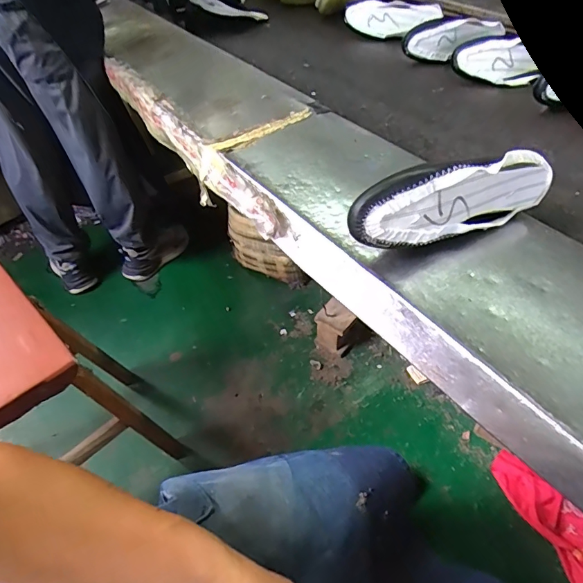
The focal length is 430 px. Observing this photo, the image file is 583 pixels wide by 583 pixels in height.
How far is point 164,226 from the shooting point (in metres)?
1.427

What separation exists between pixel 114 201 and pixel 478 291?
42.53 inches

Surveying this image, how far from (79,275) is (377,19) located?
1.163 metres

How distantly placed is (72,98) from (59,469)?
3.140 ft

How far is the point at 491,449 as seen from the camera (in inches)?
40.28

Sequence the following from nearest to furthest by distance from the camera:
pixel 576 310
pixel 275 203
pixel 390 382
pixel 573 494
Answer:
pixel 573 494, pixel 576 310, pixel 275 203, pixel 390 382

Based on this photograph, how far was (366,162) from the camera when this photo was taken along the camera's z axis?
2.041 feet

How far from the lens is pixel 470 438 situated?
1046 millimetres

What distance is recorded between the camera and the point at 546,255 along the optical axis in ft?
1.543

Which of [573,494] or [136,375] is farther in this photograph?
[136,375]

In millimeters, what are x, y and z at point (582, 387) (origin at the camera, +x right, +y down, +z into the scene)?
(250, 82, 367)

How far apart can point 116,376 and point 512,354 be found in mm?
987

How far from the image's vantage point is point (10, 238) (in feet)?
5.365

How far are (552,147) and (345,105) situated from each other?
0.380 meters

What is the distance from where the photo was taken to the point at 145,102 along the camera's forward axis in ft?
2.707

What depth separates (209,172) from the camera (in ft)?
2.192

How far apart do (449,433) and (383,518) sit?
0.650m

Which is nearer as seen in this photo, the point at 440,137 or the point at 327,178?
the point at 327,178

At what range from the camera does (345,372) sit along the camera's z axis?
1.188m

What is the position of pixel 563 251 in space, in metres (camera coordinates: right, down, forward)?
(0.305, -0.045, 0.478)

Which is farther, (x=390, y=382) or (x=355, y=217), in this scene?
(x=390, y=382)

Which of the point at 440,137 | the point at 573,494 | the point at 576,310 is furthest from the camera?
the point at 440,137

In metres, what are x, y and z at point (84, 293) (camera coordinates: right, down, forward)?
(-0.686, 0.008, 1.418)
